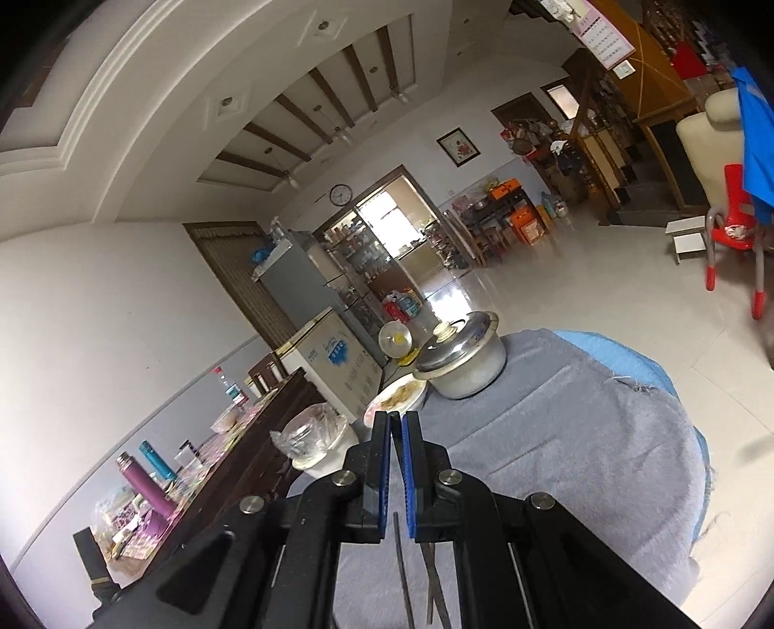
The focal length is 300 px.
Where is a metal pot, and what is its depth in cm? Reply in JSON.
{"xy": [463, 357], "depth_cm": 55.2}
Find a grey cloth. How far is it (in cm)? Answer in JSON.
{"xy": [565, 428], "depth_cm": 35.9}
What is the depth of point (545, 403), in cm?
43.2
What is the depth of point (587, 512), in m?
0.234
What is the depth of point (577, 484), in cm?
27.4
